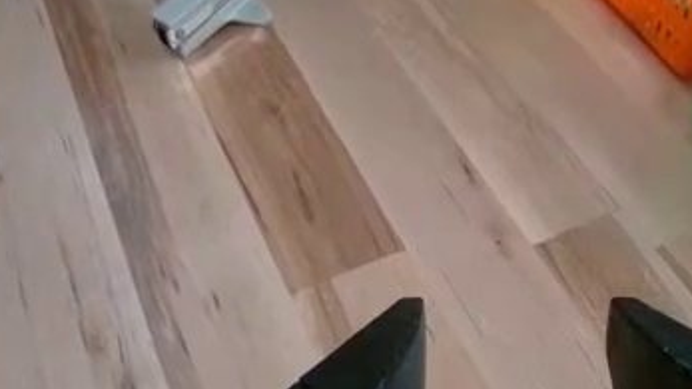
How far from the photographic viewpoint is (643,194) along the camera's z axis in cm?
25.1

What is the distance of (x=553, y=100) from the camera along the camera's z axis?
28.5 centimetres

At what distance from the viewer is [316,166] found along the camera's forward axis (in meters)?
0.261

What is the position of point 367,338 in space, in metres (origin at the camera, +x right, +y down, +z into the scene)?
(0.003, 0.020, 0.089)

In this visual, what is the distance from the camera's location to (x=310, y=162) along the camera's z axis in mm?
262

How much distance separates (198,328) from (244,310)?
1.5 cm

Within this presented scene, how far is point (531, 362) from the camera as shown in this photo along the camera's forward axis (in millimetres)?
207

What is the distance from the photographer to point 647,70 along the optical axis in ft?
0.984

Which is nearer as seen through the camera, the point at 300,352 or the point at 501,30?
the point at 300,352

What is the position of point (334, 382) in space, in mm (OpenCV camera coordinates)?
(-1, 22, 75)

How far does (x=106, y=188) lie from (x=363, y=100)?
0.106 meters

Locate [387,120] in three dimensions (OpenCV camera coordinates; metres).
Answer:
(0.019, -0.031, 0.277)

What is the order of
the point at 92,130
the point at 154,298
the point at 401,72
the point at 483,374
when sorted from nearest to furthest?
the point at 483,374, the point at 154,298, the point at 92,130, the point at 401,72

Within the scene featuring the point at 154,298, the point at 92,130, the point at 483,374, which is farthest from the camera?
the point at 92,130

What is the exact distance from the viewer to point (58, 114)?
278 millimetres

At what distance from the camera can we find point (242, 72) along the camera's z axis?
29.4cm

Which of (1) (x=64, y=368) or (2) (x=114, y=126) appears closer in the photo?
(1) (x=64, y=368)

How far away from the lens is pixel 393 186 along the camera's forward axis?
25.4cm

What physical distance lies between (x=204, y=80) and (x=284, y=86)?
0.108ft

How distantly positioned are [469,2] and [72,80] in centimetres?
18.6

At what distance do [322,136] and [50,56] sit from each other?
12.1 cm

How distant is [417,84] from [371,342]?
21.7 centimetres

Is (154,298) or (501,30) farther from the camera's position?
(501,30)
